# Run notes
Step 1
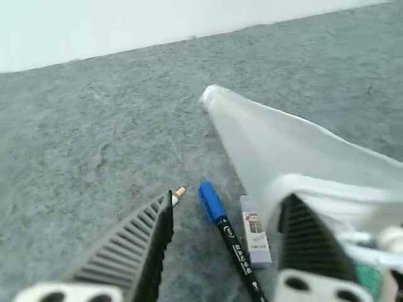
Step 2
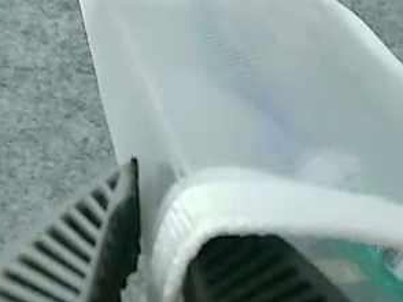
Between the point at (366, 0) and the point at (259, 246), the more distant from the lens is the point at (366, 0).
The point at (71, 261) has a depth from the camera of 10.4cm.
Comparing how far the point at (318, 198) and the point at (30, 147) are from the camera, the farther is the point at (30, 147).
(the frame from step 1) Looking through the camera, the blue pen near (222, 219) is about 23.5cm away.
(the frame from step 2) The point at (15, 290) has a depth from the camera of 9.7cm.
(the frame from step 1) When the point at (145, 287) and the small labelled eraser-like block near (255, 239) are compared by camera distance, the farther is the small labelled eraser-like block near (255, 239).
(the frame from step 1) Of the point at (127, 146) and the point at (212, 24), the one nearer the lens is the point at (127, 146).
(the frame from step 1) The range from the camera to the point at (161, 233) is 10.3cm.
